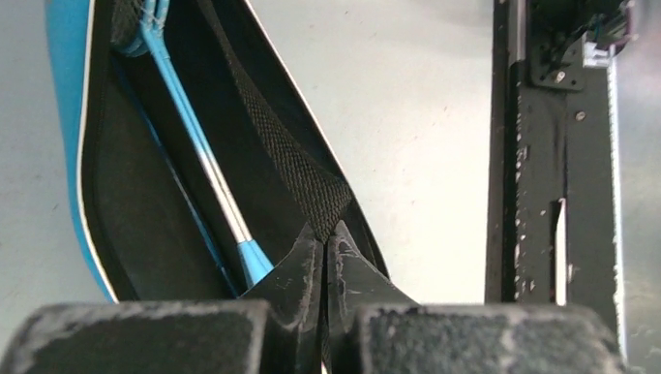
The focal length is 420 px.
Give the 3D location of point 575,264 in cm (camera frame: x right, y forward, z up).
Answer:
(27.6, 46.7, -8.8)

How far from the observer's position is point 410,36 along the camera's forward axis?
19.54 inches

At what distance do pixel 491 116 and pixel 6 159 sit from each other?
535 millimetres

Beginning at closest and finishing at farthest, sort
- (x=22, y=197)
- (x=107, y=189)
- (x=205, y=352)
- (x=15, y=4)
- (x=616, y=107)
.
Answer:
(x=205, y=352) < (x=107, y=189) < (x=22, y=197) < (x=15, y=4) < (x=616, y=107)

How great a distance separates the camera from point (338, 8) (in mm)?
492

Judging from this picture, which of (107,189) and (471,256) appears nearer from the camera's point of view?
(107,189)

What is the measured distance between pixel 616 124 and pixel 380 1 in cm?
32.5

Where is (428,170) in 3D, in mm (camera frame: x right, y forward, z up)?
(111, 472, 19)

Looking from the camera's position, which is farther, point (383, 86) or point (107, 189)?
point (383, 86)

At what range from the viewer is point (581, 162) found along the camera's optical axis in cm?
48.8

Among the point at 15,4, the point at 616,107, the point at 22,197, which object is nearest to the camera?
the point at 22,197

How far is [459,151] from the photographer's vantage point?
1.573ft

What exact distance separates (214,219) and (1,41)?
1.072 ft

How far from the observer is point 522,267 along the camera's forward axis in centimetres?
46.4

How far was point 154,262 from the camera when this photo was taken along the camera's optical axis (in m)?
0.346

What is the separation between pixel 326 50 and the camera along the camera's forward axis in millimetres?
482

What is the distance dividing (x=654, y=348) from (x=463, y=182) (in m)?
0.279

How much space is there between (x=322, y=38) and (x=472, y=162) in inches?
8.93

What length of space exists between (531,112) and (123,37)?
446 mm

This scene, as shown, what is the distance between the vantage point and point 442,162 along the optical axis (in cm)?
47.5

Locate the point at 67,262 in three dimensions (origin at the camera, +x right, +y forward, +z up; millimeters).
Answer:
(-265, 417, -75)

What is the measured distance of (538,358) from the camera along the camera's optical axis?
1.25 inches

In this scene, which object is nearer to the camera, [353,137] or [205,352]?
[205,352]
